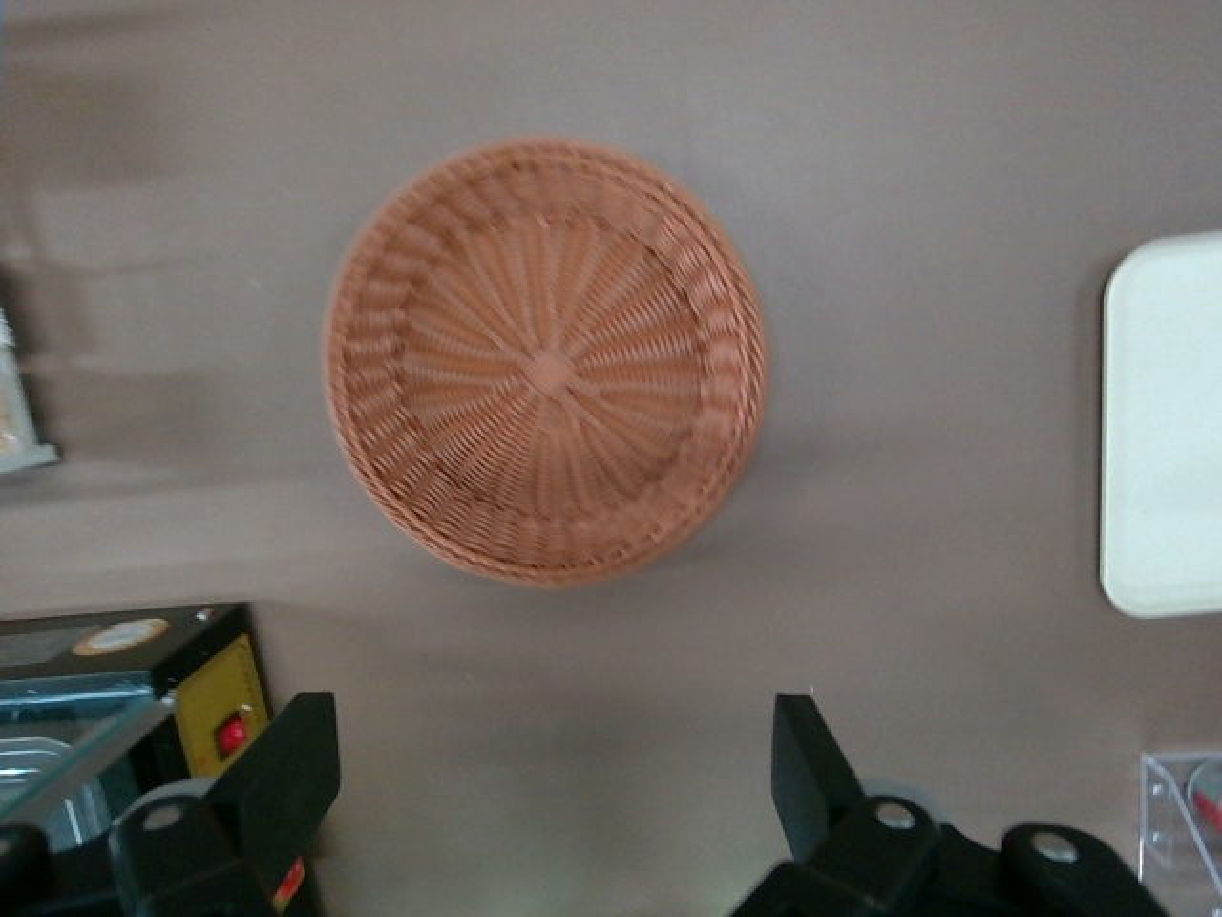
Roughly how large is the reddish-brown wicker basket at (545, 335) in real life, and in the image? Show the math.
Real size ≈ 29.0 cm
Opposite edges: (524, 142), (568, 583)
Size in pixels = sqrt((568 - 524)^2 + (583 - 142)^2) = 443 px
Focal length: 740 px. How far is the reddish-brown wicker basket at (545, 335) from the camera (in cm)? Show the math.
Depth = focal length * real size / size in pixels = 740 * 29.0 / 443 = 48.4 cm
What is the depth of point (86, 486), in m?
0.594
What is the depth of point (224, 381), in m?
0.566
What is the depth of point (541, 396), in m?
0.540
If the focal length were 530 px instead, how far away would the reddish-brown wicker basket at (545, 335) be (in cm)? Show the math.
Depth = focal length * real size / size in pixels = 530 * 29.0 / 443 = 34.7 cm
